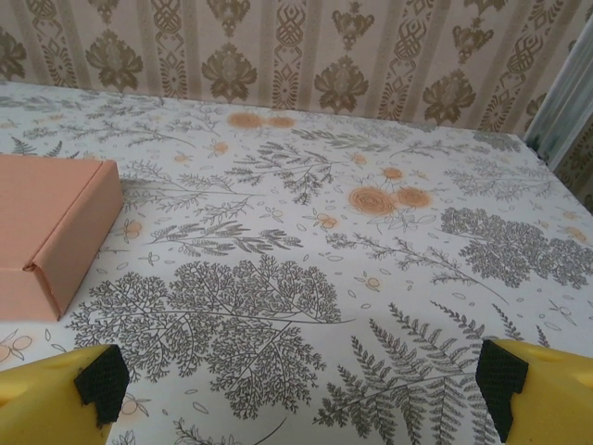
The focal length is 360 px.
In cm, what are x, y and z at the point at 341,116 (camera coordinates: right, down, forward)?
(5.2, -13.0, 44.3)

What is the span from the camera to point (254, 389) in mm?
184

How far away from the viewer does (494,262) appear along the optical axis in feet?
0.901

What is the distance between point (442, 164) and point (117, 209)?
12.29 inches

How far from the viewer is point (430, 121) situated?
0.490m

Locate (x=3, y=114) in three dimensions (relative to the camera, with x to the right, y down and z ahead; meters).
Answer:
(-0.301, -0.109, 0.364)

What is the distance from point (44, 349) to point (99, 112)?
0.939 feet

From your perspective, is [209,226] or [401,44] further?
[401,44]

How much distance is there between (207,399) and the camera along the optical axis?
178 millimetres

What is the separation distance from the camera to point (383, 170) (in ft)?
1.182

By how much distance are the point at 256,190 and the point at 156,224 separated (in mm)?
87

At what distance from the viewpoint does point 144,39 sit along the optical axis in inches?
16.84

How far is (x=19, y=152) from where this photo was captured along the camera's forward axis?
0.318 metres

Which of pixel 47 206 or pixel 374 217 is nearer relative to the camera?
pixel 47 206

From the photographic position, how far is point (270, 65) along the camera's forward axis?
0.446 meters

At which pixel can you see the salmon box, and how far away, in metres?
[51, 233], 0.193 metres

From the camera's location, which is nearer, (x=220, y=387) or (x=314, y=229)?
(x=220, y=387)

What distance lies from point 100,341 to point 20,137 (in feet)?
0.835
